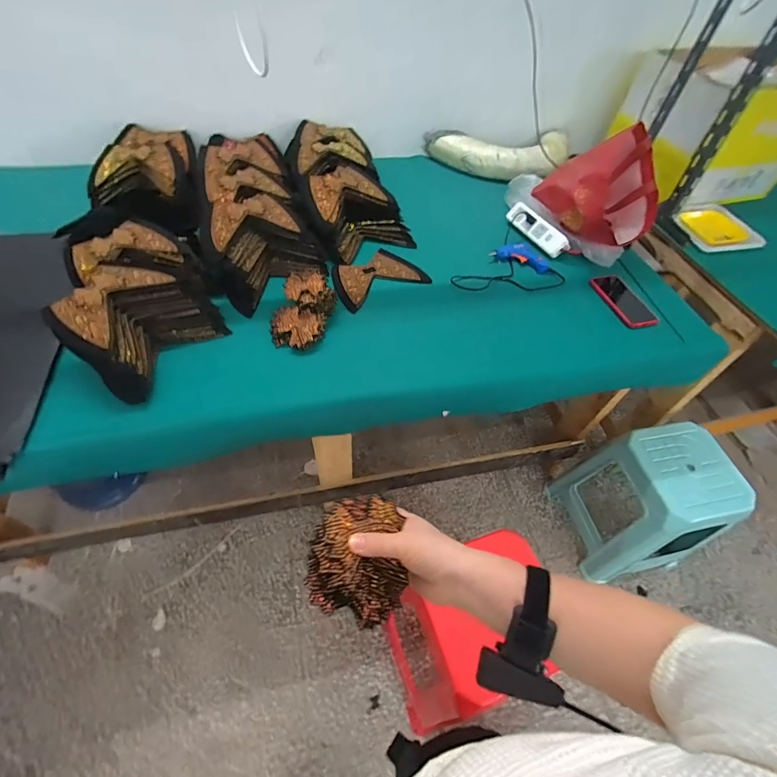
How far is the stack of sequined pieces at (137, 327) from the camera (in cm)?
73.0
